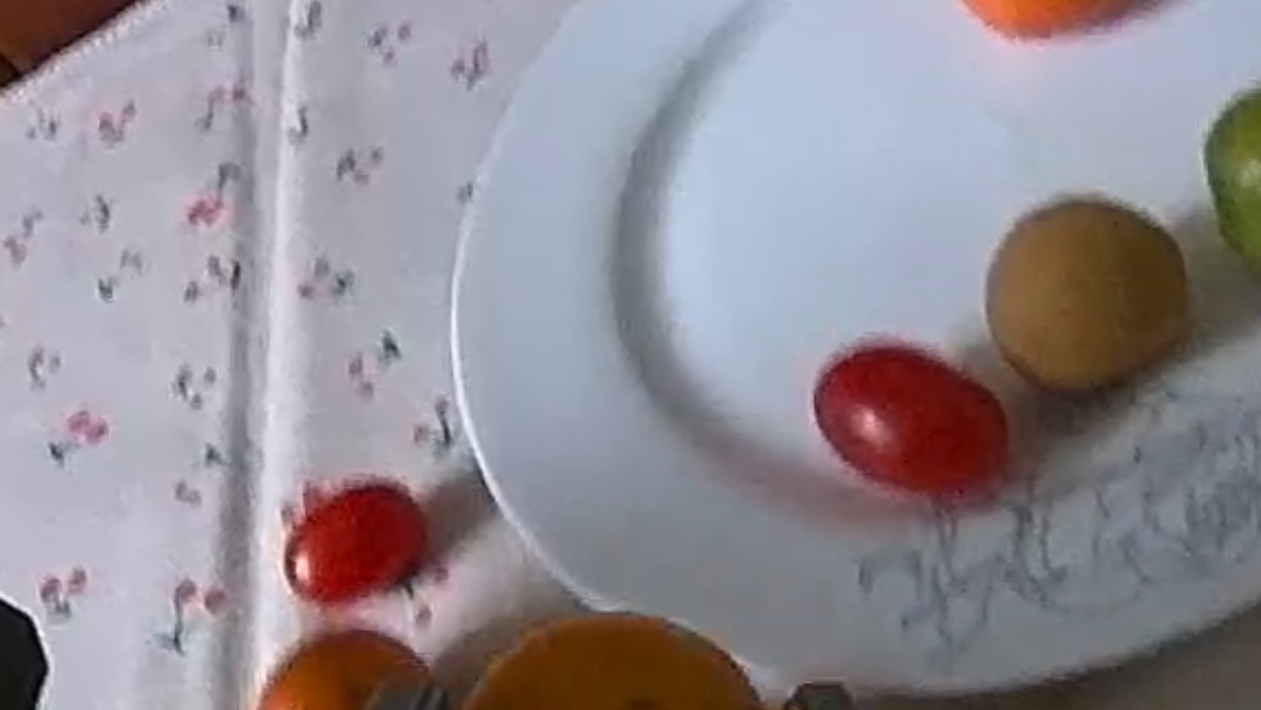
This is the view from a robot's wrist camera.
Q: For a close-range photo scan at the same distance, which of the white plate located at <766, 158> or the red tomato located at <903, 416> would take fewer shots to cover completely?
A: the red tomato
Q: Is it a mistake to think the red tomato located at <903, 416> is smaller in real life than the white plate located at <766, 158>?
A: no
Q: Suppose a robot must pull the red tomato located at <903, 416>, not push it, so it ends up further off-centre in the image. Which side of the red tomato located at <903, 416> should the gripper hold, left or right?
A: right
